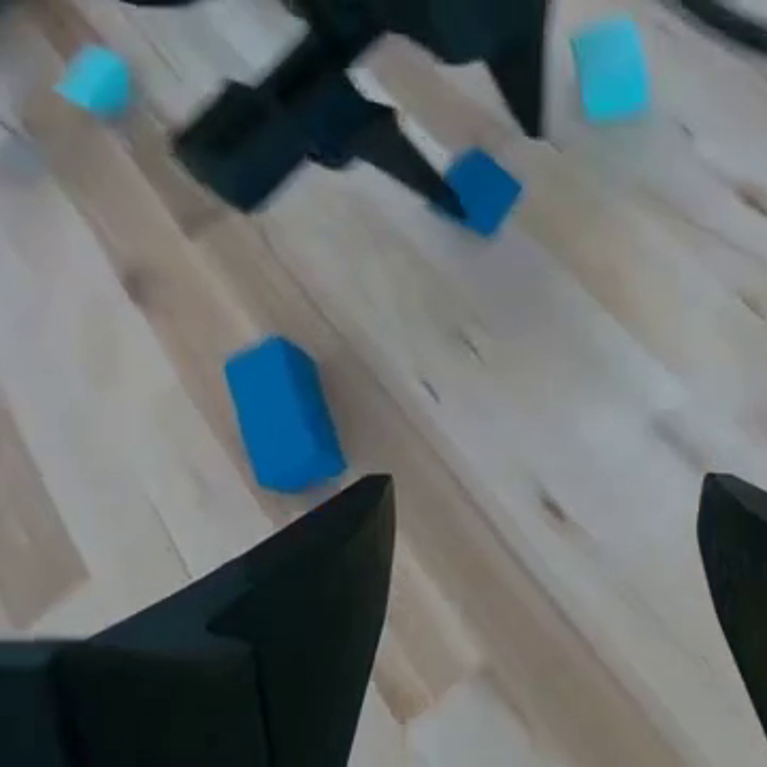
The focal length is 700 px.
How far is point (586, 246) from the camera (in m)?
0.31
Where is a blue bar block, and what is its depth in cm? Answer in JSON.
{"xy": [96, 84], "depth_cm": 39.5}
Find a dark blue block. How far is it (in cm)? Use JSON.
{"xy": [480, 180], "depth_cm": 31.6}
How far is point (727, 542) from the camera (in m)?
0.10
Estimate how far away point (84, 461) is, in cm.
34.5
